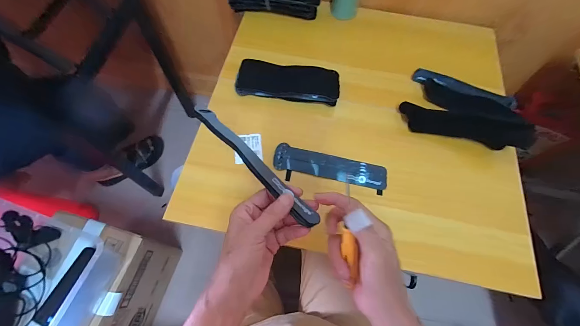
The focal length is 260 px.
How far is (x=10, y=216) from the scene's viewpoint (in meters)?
0.551

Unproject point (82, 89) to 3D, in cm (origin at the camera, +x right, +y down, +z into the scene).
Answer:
(-47.8, -16.9, 60.3)

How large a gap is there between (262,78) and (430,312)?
834 mm

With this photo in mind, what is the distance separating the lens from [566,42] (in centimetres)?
67.8

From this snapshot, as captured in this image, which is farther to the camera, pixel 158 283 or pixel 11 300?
pixel 158 283

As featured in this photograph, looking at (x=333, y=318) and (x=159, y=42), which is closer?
(x=333, y=318)

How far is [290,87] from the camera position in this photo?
52.2 cm

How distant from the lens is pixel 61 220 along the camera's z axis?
0.626 meters

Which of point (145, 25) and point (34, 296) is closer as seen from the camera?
point (34, 296)

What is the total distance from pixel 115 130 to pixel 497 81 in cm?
98.1

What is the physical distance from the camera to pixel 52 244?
0.597m

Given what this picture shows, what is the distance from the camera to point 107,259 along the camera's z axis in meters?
0.587

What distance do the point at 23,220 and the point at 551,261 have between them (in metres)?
1.181

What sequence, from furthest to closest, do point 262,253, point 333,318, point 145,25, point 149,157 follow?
1. point 149,157
2. point 145,25
3. point 333,318
4. point 262,253

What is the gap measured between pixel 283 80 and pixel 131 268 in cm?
55.5

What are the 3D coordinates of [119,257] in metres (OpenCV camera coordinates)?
(-0.392, 0.216, 0.602)

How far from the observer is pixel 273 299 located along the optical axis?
51.5 cm

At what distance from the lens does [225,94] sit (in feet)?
1.741

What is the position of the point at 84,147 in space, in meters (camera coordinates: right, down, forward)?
(-0.538, -0.041, 0.687)

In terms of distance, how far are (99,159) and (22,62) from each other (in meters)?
0.336

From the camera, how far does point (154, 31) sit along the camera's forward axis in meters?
0.771

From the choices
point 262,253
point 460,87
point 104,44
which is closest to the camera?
point 262,253

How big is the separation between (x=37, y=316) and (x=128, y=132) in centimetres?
51.4
